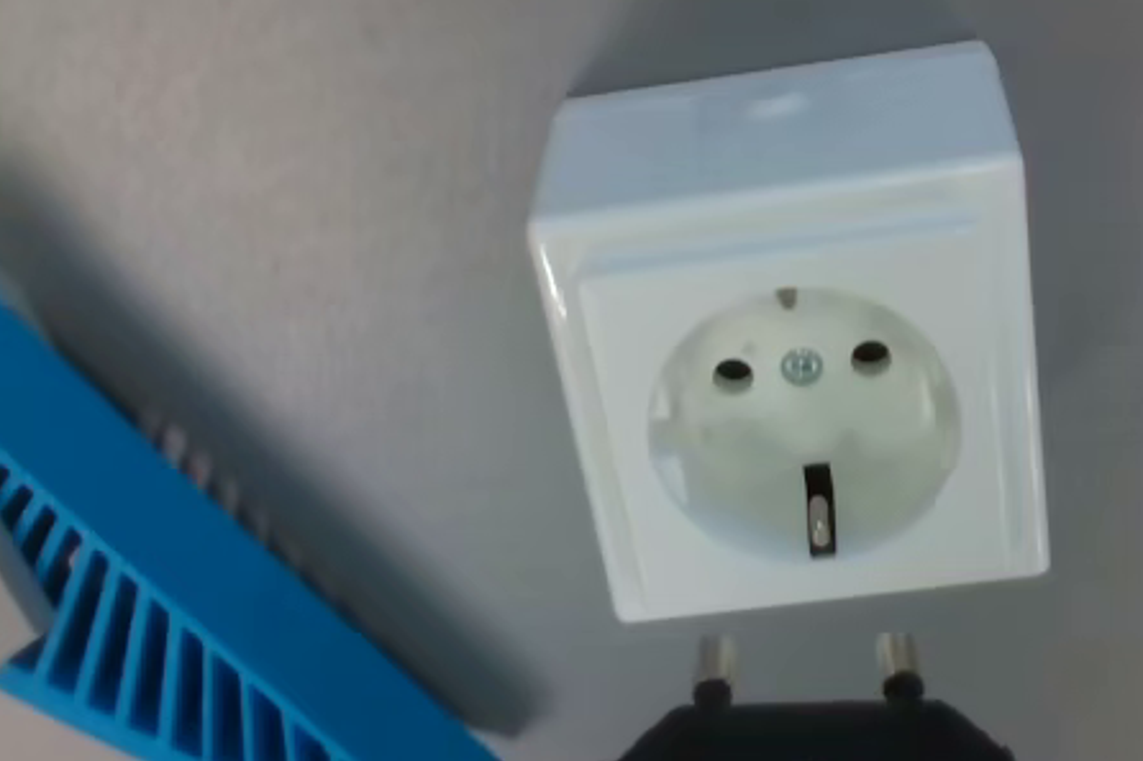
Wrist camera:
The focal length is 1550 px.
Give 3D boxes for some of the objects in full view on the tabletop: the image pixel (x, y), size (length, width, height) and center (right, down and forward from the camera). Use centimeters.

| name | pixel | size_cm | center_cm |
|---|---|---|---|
| white power socket | [790, 311] | [6.1, 6.0, 5.1] | [3.2, -0.8, 21.7] |

